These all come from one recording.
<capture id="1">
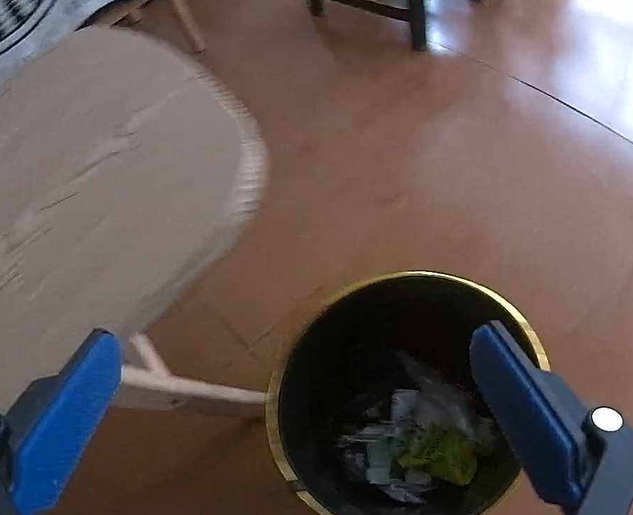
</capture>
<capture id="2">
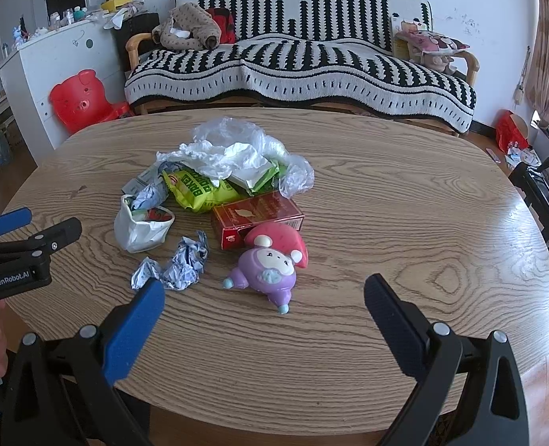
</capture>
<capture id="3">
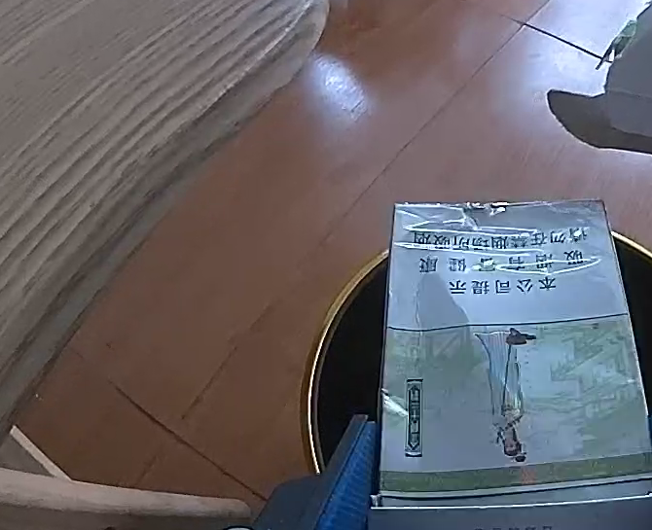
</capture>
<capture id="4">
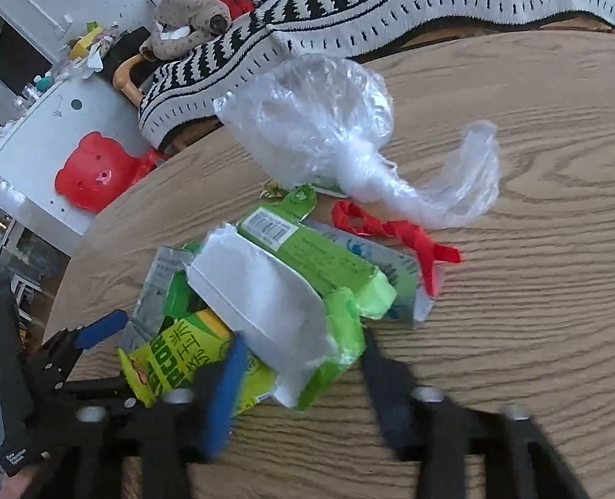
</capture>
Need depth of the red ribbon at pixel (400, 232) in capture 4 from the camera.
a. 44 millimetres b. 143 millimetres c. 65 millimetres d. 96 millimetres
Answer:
b.
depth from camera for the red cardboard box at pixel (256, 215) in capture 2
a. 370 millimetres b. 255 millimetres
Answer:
b.
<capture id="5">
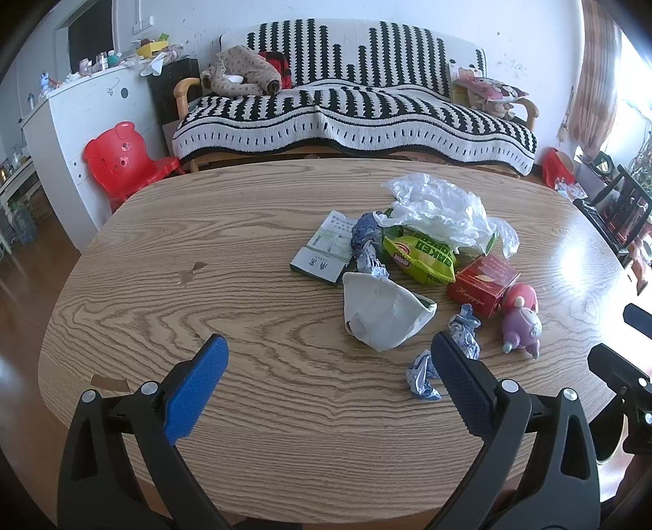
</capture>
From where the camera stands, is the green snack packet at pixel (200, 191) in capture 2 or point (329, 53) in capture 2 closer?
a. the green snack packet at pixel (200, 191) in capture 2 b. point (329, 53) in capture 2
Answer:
a.
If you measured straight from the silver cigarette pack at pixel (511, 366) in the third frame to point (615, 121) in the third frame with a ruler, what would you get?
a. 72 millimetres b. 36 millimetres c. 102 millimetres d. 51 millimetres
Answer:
a.
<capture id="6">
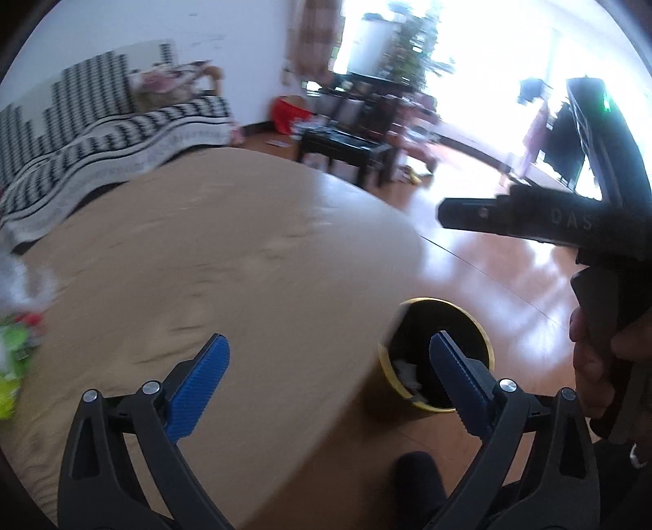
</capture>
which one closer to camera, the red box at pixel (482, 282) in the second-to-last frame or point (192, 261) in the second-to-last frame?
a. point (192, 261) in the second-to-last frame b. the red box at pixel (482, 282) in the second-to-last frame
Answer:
b.
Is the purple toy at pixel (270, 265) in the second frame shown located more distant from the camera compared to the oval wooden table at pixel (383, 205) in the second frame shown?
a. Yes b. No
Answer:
b.
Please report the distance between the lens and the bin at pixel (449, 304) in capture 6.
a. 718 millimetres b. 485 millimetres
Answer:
b.
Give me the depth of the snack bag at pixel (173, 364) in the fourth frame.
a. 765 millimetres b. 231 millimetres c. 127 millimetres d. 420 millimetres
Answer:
c.
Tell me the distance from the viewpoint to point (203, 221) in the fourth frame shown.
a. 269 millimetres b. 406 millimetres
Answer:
a.
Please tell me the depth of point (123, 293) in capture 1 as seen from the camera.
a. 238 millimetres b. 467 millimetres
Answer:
a.
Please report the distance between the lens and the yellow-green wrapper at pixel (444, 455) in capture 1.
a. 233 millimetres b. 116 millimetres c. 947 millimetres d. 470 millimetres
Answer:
d.
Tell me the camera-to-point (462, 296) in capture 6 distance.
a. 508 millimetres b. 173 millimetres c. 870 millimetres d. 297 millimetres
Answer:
c.
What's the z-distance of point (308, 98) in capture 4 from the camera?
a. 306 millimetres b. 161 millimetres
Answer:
b.
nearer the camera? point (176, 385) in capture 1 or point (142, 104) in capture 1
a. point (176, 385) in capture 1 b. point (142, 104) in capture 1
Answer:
b.
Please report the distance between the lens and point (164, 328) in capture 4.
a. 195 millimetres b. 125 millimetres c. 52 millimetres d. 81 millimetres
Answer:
a.
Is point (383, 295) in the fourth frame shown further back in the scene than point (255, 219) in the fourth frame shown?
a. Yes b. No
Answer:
b.
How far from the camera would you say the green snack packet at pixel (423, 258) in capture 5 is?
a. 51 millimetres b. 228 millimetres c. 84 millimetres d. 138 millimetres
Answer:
b.
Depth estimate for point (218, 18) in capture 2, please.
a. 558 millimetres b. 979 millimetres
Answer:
b.
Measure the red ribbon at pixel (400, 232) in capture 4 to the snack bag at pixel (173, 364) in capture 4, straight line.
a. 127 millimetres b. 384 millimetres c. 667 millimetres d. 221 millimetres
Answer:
a.
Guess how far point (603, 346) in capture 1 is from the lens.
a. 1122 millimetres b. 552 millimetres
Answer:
b.
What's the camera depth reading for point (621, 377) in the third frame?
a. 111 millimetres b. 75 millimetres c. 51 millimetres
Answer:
a.
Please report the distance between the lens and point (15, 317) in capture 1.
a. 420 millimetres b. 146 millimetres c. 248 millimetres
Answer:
c.
